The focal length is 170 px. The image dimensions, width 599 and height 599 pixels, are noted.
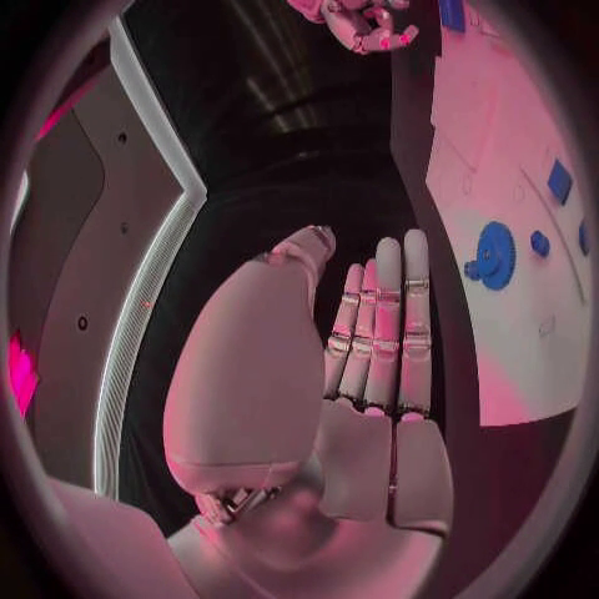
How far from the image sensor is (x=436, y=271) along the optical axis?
0.301m

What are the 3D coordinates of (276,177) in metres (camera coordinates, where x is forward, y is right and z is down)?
(1.045, -0.177, -0.675)

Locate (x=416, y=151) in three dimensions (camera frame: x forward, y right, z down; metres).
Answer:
(0.313, 0.297, -0.309)

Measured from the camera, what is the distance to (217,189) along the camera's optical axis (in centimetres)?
128.3

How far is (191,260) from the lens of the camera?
39.59 inches

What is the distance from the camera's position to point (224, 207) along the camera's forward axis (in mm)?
1119

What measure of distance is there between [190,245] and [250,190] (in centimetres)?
55.9

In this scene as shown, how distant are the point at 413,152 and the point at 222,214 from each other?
1.172 metres

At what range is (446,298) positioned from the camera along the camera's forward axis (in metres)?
0.258

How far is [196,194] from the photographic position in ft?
3.899

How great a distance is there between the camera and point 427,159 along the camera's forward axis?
26.3 cm

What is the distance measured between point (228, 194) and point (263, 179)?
321 mm

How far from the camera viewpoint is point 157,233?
978mm

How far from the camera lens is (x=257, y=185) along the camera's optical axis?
3.568 ft

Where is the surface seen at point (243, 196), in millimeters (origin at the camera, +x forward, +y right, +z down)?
(1087, -417, -594)
